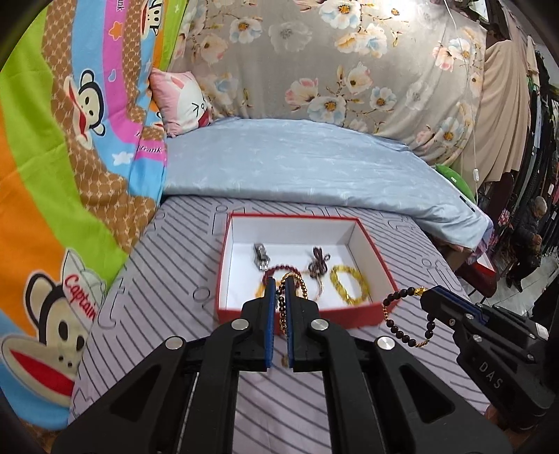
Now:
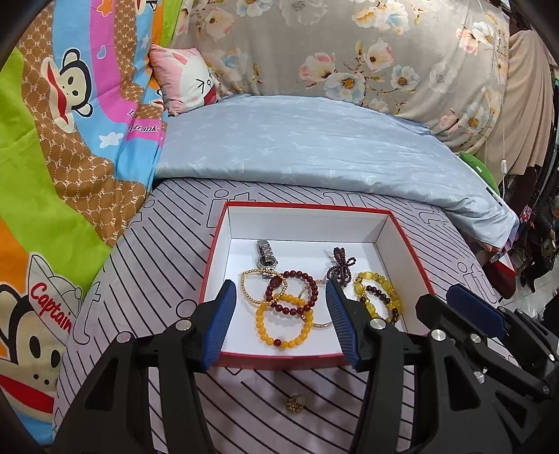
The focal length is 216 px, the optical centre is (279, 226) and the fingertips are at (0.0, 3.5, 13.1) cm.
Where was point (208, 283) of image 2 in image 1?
[221, 276]
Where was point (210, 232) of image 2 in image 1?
[215, 238]
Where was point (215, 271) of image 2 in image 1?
[225, 267]
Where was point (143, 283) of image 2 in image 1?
[163, 277]
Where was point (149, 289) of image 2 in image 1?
[169, 281]
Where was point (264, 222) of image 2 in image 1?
[259, 230]
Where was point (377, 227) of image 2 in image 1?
[347, 232]
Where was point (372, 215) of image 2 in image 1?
[342, 223]
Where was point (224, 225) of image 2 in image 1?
[229, 231]
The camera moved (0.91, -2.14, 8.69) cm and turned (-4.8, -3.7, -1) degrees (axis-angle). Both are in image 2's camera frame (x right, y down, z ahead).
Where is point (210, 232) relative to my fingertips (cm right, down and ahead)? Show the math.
In image 1: (215, 238)
Lens distortion: small
With the camera's turn undone = (215, 238) rotated by (4.8, 3.7, 1) degrees = (230, 219)
Shift in x = 230 − 210 = 20 px
Pixels from centre = 230 − 279 = -49 px
Depth = (focal length × move right − pixels from centre × move ahead) ÷ shift = (216 × 0.91 − (-49) × 8.69) ÷ 20 = (196.56 − (-425.81)) ÷ 20 = 622.37 ÷ 20 = 31.1 cm
Right of the camera ≈ -10.3 cm
Down from the camera ≈ 0.8 cm
Offset = (right, down, depth) − fingertips = (-10.3, 0.8, 31.1) − (0.0, 3.5, 13.1) = (-10.3, -2.7, 18.0) cm
Would closing now pinch that exact spot? no
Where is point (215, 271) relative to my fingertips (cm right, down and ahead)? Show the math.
In image 1: (225, 267)
Lens distortion: small
With the camera's turn undone = (225, 267) rotated by (4.8, 3.7, 1) degrees = (240, 247)
Shift in x = 240 − 215 = 25 px
Pixels from centre = 240 − 279 = -39 px
Depth = (focal length × move right − pixels from centre × move ahead) ÷ shift = (216 × 0.91 − (-39) × 8.69) ÷ 25 = (196.56 − (-338.91)) ÷ 25 = 535.47 ÷ 25 = 21.4 cm
Right of the camera ≈ -6.6 cm
Down from the camera ≈ 4.6 cm
Offset = (right, down, depth) − fingertips = (-6.6, 4.6, 21.4) − (0.0, 3.5, 13.1) = (-6.6, 1.1, 8.3) cm
Would closing now pinch that exact spot? no
